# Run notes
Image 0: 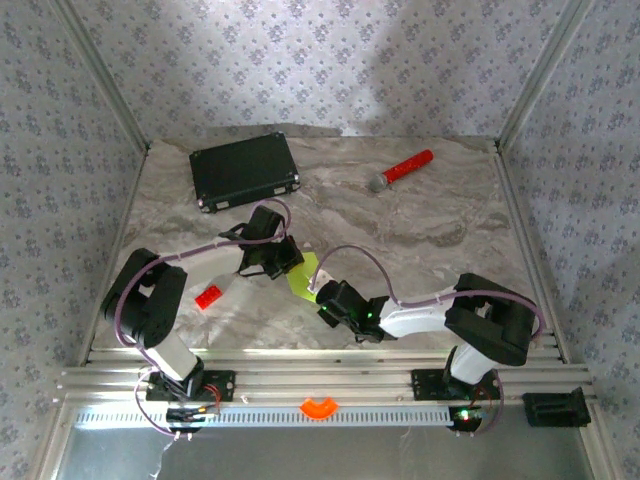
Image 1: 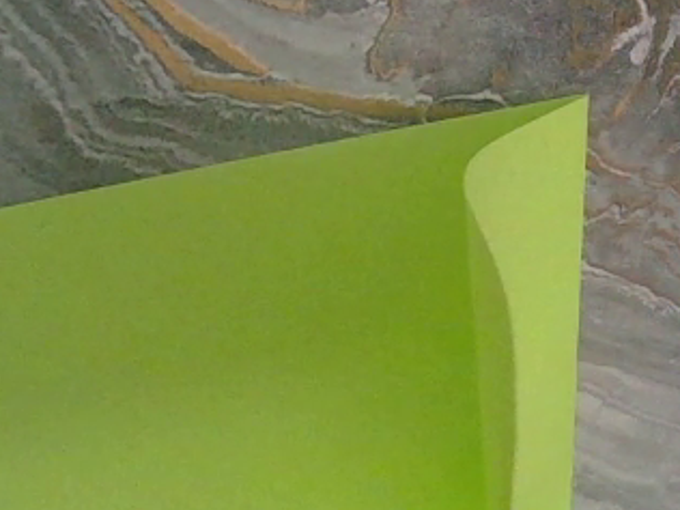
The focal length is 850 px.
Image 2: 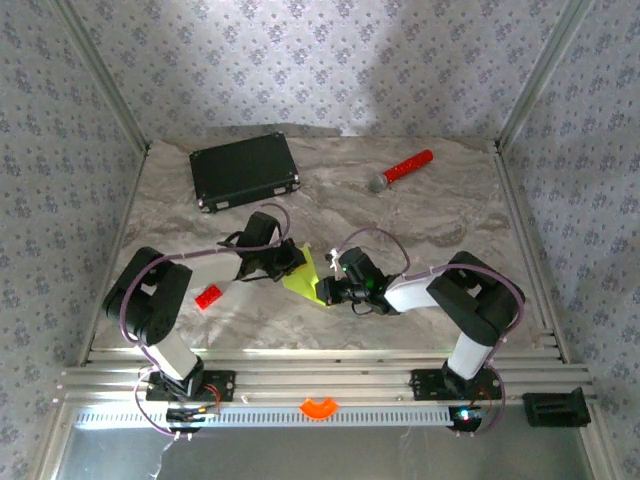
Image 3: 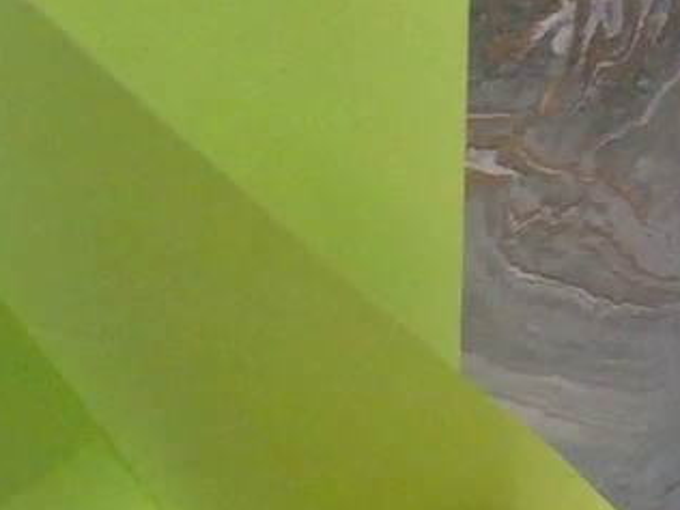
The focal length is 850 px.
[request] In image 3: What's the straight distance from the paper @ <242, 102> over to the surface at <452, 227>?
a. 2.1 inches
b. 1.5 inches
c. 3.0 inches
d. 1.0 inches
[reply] b
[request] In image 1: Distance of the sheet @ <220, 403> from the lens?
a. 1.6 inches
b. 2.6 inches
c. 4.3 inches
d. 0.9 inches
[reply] c
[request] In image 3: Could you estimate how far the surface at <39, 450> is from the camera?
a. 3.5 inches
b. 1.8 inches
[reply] a
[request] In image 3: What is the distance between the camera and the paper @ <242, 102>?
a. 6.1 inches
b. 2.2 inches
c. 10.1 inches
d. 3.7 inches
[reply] d
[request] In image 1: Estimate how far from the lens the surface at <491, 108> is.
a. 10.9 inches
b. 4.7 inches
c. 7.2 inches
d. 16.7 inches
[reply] b
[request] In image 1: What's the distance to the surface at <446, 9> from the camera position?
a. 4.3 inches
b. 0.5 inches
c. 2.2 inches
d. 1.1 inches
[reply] a
